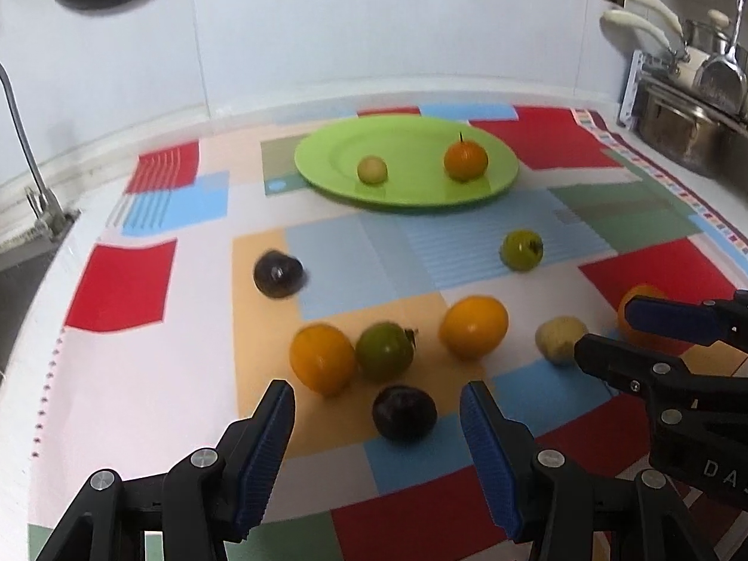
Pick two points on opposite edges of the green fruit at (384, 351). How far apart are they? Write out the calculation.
Physical size: about 2.7 cm
Opposite edges: (355, 351), (413, 351)
Size in pixels = 413 - 355 = 58 px
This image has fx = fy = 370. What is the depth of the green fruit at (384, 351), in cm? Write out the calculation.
Distance from the camera = focal length * physical size / size in pixels = 370 * 2.7 / 58 = 17.2 cm
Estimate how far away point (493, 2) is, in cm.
37.4
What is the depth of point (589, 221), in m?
0.289
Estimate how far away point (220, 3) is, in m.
0.297
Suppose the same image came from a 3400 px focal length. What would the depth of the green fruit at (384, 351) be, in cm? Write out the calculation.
Distance from the camera = focal length * physical size / size in pixels = 3400 * 2.7 / 58 = 158.3 cm
